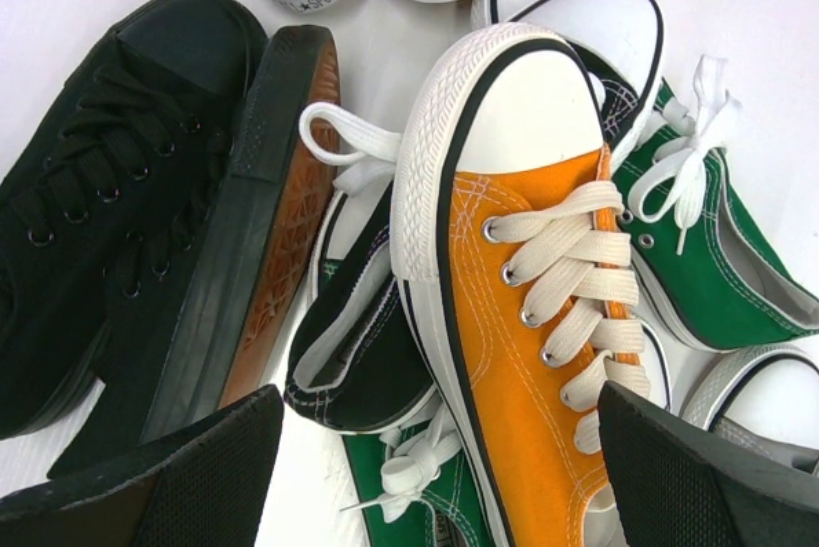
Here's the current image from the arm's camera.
(1) From the wrist camera's view, on which side of the gripper, left or right, could another object sit while sharing the green shoe at 719,287's side?
Solution: Right
(2) If the camera image is displayed rotated a half-turn, which side, left or right, would the green shoe at 719,287 be on relative to the black shoe at 120,156?
Solution: Left
(3) If you guide a person facing the camera toward the all-black shoe at 200,294 by clock directions, with 12 straight ahead, is it closer to 3 o'clock or 9 o'clock?
Solution: 3 o'clock
